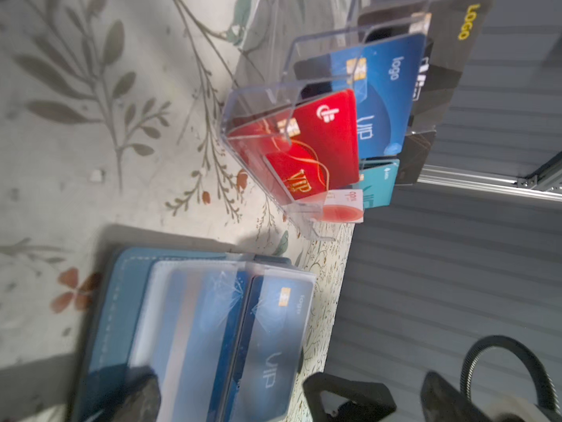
[request] Give the straight-line distance between the blue credit card at <268, 351> and the tool tip.
[reply] ~0.071 metres
